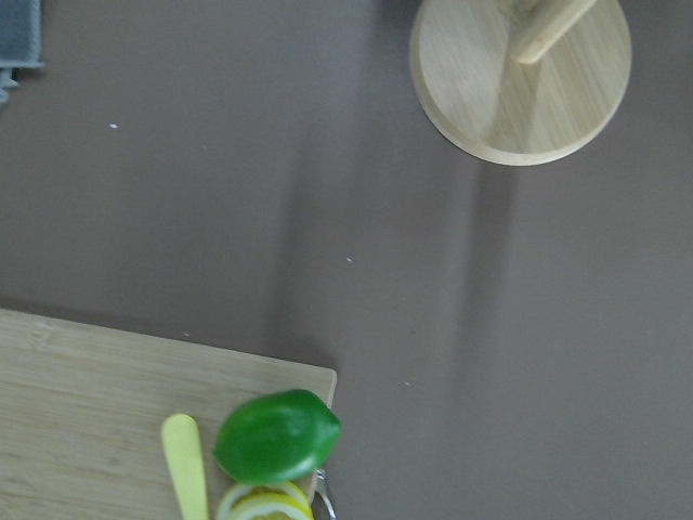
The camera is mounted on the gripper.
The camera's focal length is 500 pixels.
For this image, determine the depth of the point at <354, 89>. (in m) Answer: 0.340 m
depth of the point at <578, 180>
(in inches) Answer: 13.5 in
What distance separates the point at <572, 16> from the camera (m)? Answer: 0.291 m
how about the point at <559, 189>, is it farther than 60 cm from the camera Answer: no
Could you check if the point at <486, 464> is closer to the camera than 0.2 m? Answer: no
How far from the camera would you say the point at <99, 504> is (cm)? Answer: 30.9 cm
